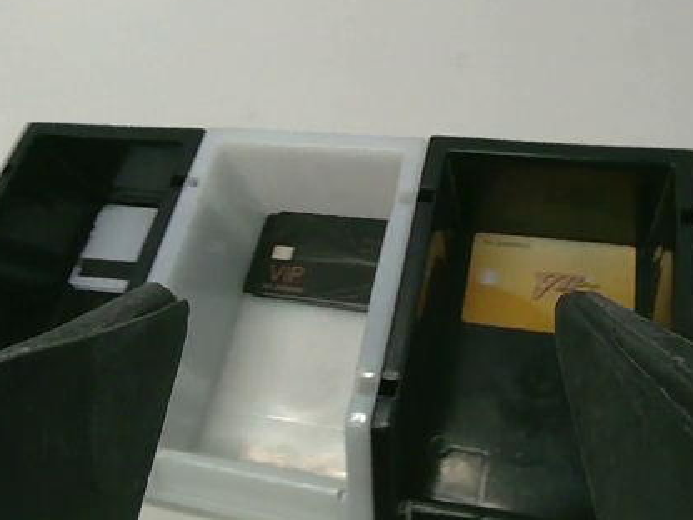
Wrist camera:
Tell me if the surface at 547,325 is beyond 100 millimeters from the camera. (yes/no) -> Yes.
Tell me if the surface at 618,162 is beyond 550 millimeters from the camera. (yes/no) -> No.
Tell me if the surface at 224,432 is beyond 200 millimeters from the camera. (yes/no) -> Yes.
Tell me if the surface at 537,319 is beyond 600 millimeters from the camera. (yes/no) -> No.
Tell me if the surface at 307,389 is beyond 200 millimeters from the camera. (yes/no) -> Yes.
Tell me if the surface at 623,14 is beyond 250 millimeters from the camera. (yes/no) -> Yes.
